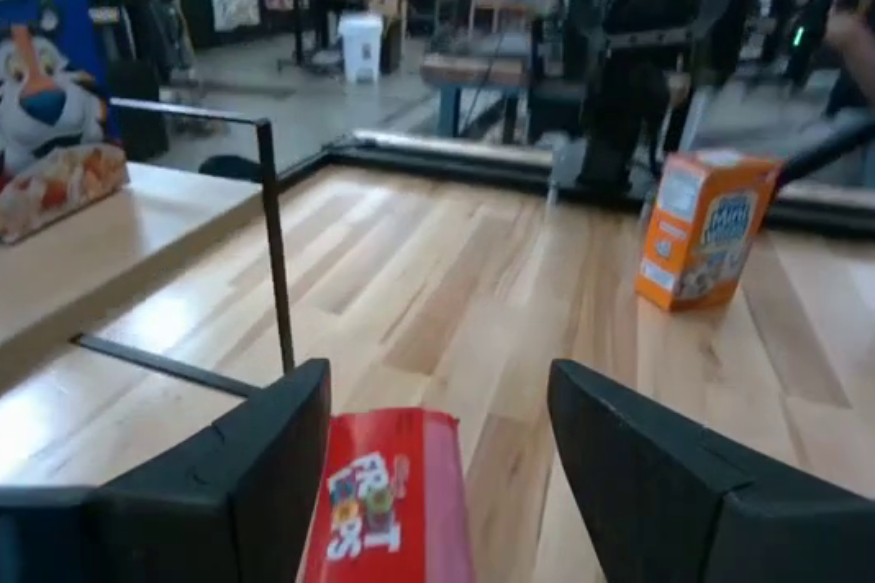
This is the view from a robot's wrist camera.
Prompt: Would the fingers be to the left of the orange box near (716, 182) in this picture? (yes/no)
Response: Yes

Prompt: Along the gripper's pointing axis, does a displacement of 50cm bring the fingertips beyond the plane level with the orange box near (716, 182)? (yes/no)
Response: Yes

